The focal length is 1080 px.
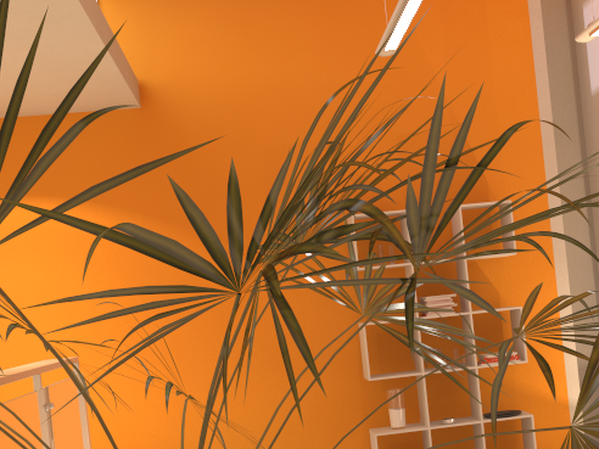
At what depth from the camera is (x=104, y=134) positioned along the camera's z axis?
8144 mm

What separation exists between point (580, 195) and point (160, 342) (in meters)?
3.58

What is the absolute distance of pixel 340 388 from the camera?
8065 mm

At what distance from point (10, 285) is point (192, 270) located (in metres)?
6.29

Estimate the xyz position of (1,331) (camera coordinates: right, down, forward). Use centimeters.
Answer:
(-212, 78, 801)

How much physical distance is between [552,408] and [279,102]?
3.12 meters

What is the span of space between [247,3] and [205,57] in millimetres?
520

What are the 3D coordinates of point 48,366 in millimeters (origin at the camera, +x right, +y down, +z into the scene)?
(-1108, 637, 4919)

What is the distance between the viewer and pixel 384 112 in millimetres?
8244

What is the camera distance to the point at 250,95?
8.21 metres

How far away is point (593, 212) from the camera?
853 centimetres

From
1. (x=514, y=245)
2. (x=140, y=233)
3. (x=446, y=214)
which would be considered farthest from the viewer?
(x=514, y=245)

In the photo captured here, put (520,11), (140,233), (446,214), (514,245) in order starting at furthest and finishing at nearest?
1. (520,11)
2. (514,245)
3. (446,214)
4. (140,233)

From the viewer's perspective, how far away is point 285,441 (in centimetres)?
803

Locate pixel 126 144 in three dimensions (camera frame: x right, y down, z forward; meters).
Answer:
(-1.25, -0.58, 8.15)

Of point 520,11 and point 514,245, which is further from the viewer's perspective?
point 520,11

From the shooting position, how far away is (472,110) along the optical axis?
205 centimetres

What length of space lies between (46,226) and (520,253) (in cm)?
351

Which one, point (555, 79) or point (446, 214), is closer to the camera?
point (446, 214)

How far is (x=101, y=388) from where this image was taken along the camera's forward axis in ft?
26.3

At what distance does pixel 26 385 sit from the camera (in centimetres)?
799

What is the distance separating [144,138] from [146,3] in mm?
990

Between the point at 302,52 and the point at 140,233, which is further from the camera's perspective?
the point at 302,52
